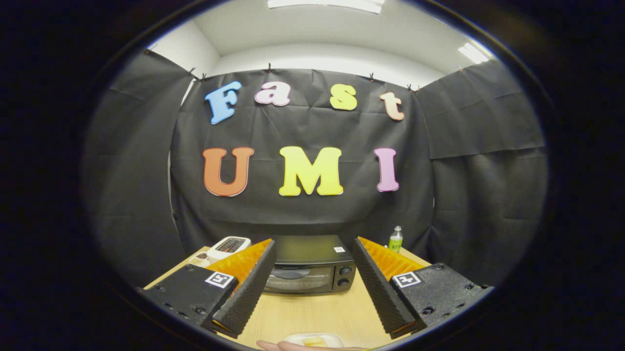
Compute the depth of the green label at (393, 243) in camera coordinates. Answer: ~57.7 cm.
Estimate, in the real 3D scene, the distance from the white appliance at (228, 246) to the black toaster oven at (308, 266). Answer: ~32.8 cm.
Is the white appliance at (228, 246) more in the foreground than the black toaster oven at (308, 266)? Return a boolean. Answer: False
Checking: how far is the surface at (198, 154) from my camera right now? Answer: ~70.9 cm.
